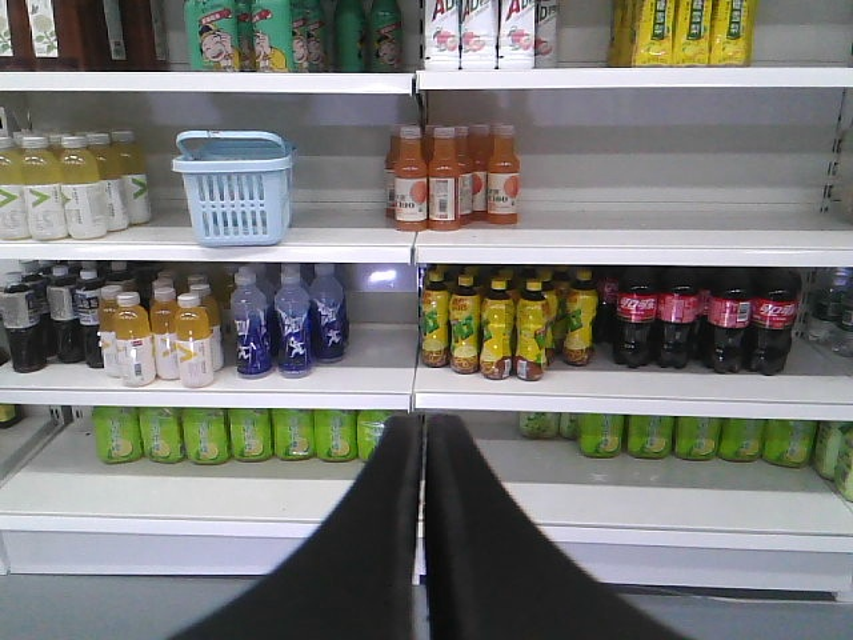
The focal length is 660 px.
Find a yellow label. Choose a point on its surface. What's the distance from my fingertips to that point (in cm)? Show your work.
Where the fingertips would meet: pixel (423, 465), depth: about 12.0 cm
Yellow label: pixel (653, 36), depth: about 113.7 cm
Ahead = object depth - fingertip depth = 113.7 - 12.0 = 101.7 cm
Right of the fingertips: about 39.5 cm
Down from the fingertips: about -48.4 cm
Total distance = sqrt(ahead^2 + right^2 + down^2) = sqrt(101.7^2 + 39.5^2 + (-48.4)^2) = 119.4 cm
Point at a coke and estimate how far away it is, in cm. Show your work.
Location: (637, 287)
Opposite edges: (616, 315), (655, 318)
Span in the image = sqrt((655 - 616)^2 + (318 - 315)^2) = 39 px
Actual span: about 7.6 cm
Distance = focal length * actual span / span in the image = 660 * 7.6 / 39 = 128.6 cm
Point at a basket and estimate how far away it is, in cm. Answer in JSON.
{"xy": [235, 172], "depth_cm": 111.6}
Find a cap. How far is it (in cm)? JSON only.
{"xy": [128, 299], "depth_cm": 127.0}
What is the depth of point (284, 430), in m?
1.49
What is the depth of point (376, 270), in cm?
158.4
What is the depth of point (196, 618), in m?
1.29
